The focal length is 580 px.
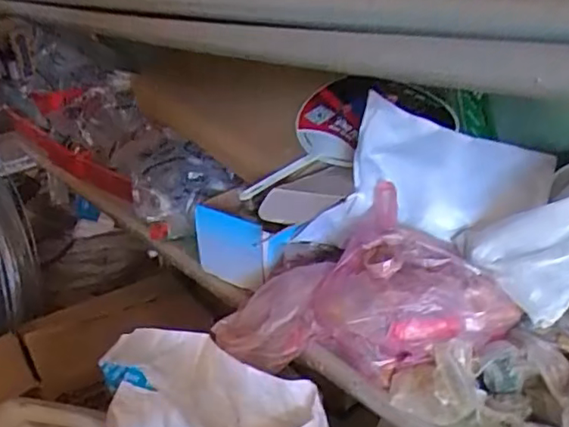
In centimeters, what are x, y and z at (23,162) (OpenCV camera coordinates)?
(-65.9, -13.0, 147.2)

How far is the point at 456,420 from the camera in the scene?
0.539 m

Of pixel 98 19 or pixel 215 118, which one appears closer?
pixel 98 19

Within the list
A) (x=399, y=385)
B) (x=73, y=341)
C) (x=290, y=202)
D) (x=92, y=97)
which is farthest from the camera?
(x=73, y=341)

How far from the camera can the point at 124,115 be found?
3.662ft

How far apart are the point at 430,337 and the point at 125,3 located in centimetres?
52.9

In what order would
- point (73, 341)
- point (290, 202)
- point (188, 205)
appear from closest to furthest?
point (290, 202) < point (188, 205) < point (73, 341)

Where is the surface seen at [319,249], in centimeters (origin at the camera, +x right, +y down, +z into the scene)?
(4.4, 4.6, 73.9)

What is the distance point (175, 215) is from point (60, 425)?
34.6 cm

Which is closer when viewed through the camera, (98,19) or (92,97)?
(98,19)

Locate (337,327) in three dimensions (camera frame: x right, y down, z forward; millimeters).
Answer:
(53, 114, 581)

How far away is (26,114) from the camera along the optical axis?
142.9 cm

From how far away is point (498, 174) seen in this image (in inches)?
28.61

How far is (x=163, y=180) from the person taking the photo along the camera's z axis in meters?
0.901

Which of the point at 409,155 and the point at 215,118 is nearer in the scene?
the point at 409,155

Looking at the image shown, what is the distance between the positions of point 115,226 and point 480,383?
1.400 m

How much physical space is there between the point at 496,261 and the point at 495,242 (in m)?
0.020

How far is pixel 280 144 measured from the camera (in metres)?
0.926

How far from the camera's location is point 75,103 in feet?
3.440

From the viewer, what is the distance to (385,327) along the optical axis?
0.556 meters

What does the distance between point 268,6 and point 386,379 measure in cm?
36.4

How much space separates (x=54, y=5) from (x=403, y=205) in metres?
0.601

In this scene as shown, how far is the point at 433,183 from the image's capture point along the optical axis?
0.706 m
